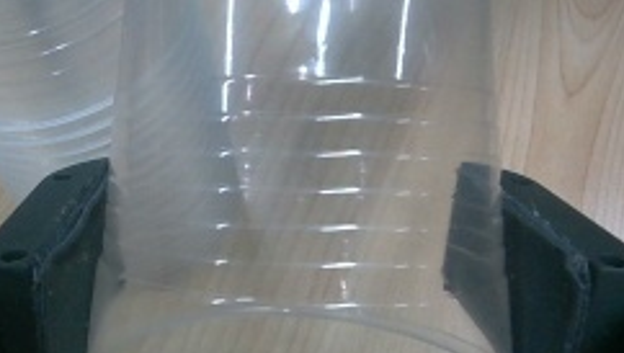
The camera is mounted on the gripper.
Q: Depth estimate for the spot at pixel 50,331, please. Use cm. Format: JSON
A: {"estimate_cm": 7.0}
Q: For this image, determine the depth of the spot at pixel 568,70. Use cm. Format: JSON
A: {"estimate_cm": 23.9}
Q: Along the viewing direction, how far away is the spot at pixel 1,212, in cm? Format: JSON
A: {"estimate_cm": 20.4}
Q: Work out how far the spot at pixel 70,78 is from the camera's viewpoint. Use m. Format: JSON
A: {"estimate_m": 0.112}
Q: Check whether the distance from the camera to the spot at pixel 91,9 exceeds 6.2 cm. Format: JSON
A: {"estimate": true}
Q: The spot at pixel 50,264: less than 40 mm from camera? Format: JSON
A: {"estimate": false}
